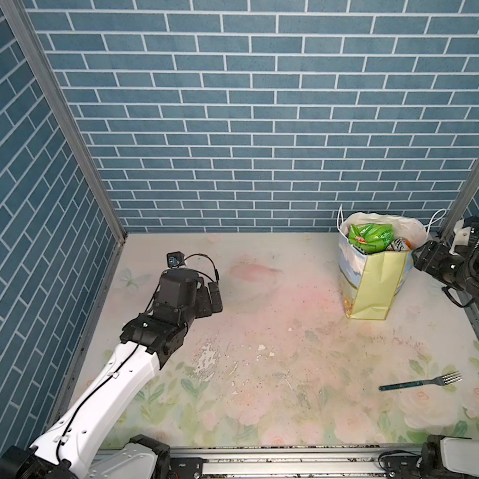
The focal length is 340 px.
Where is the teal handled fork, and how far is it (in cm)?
(449, 378), 89.0 cm
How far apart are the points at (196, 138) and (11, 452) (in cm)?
84.8
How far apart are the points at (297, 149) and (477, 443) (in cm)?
83.1
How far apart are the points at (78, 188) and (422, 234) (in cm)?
100.9
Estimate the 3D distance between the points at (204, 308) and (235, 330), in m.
0.29
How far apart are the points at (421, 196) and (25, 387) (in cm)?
125.8
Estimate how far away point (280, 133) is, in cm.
98.6
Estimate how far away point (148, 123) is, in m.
0.97
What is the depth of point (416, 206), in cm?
120.1
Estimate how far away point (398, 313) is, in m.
1.02
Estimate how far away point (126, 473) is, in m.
0.56
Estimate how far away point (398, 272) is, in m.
0.88
